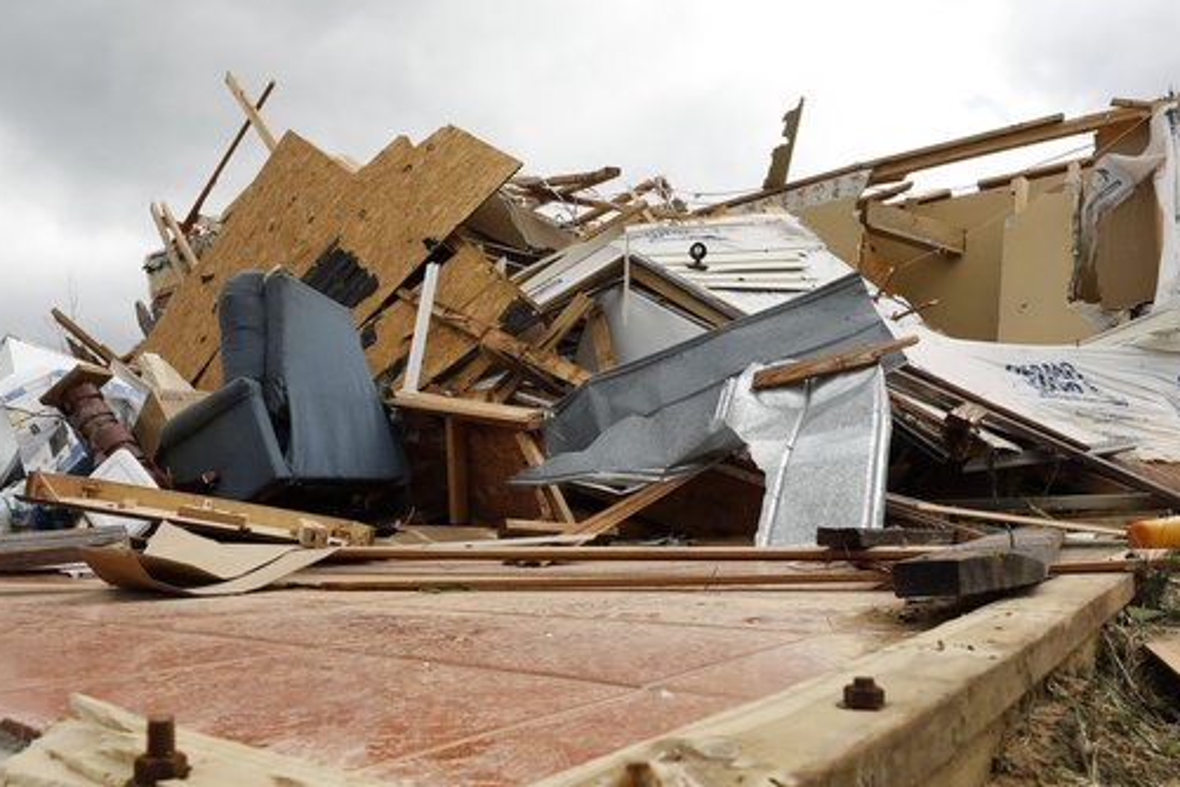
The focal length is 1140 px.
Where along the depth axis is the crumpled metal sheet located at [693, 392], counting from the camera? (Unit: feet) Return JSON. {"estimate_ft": 13}
